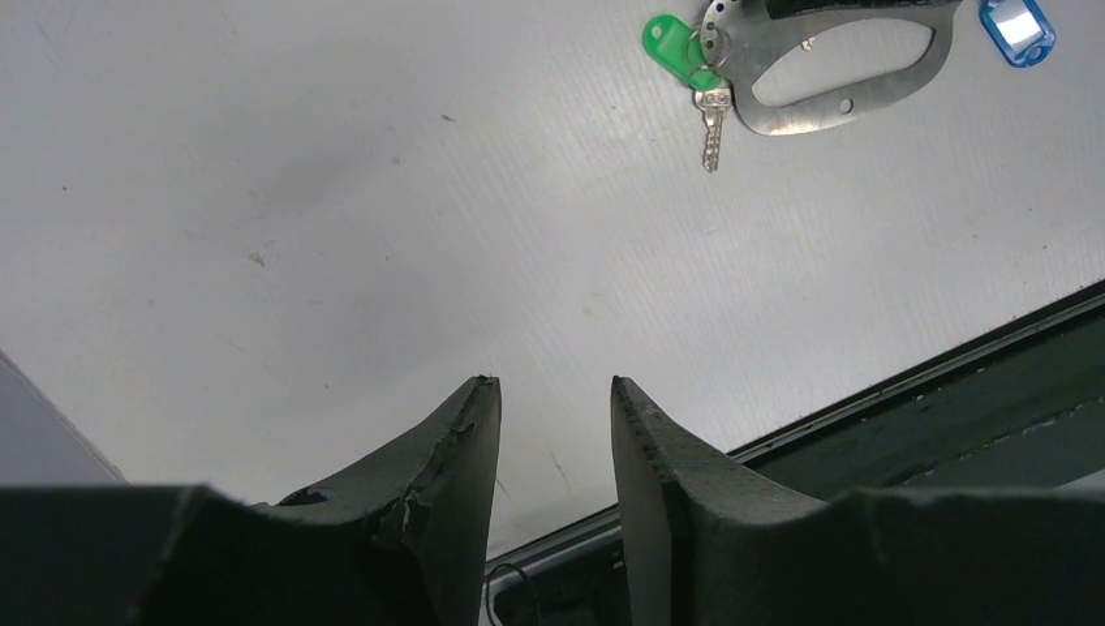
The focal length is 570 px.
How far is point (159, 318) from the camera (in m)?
0.332
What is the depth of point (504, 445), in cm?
37.5
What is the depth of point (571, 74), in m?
0.298
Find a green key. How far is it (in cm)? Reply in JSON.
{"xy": [673, 48], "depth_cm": 29.4}
